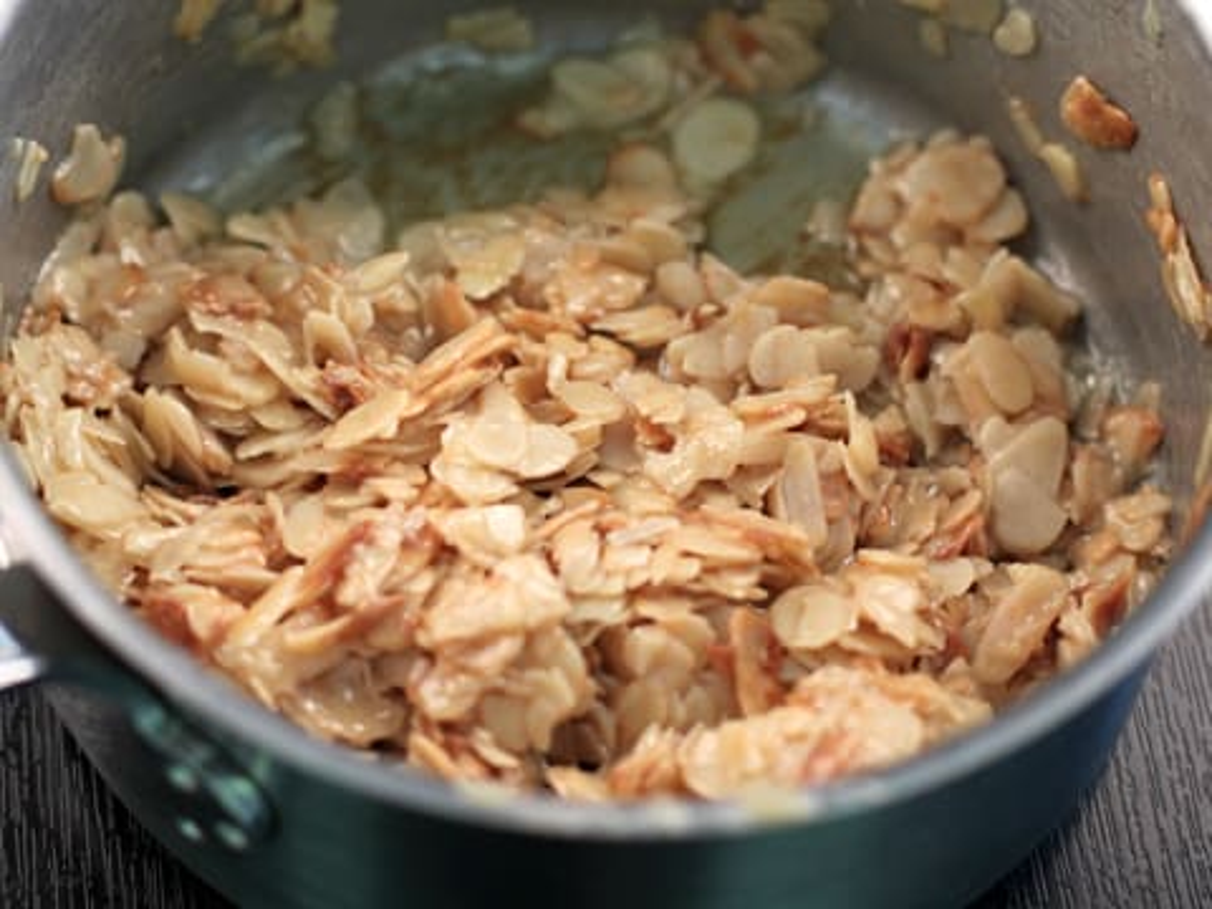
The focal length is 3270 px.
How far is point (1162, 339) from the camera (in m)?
0.56
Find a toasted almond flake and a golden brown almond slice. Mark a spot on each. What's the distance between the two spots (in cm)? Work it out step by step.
Toasted almond flake: pixel (814, 617), depth ≈ 50.7 cm
Golden brown almond slice: pixel (1097, 117), depth ≈ 56.3 cm
Difference in the image plane ≈ 9.8 cm
Depth difference = 56.3 - 50.7 = 5.6 cm
Total distance = √(difference in the image plane² + depth difference²) = √(9.8² + 5.6²) = 11.3 cm
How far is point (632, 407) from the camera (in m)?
0.54
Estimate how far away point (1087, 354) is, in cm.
57.8
